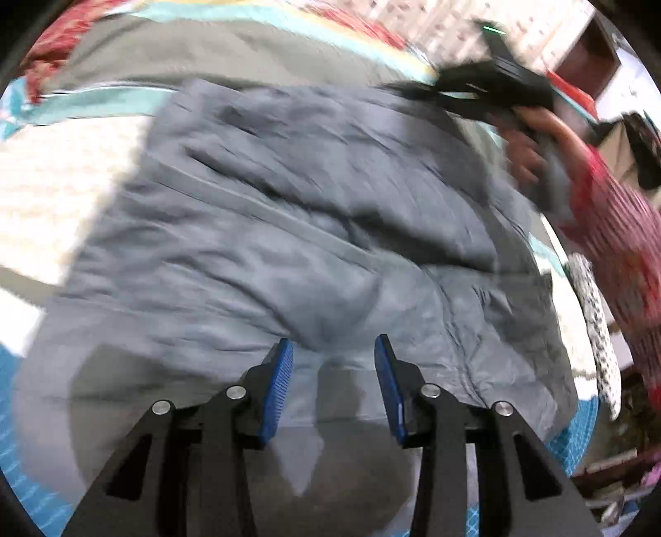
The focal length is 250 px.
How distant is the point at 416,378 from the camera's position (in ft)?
0.279

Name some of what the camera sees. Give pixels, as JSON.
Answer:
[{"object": "large blue-grey garment", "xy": [289, 231]}, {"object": "cream blanket", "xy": [54, 178]}]

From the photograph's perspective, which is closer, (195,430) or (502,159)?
(195,430)

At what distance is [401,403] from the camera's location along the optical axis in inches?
2.89

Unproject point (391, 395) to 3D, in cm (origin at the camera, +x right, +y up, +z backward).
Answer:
(2.2, -4.1, -8.3)

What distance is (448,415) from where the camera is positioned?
0.206ft

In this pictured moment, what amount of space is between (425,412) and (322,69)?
0.516m

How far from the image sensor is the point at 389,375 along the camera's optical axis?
3.53 inches

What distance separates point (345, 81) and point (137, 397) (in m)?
0.528

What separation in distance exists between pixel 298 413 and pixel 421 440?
0.302 feet

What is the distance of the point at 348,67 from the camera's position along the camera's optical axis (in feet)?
1.181

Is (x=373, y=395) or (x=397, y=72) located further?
(x=397, y=72)

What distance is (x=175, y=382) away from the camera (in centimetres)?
11.4

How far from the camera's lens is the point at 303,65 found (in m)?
0.337

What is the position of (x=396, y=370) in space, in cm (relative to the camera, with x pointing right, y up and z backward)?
(2.5, -3.4, -9.0)

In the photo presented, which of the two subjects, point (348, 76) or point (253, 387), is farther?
point (348, 76)

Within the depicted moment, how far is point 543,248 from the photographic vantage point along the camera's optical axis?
45.5 centimetres

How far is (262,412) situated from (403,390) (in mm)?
48
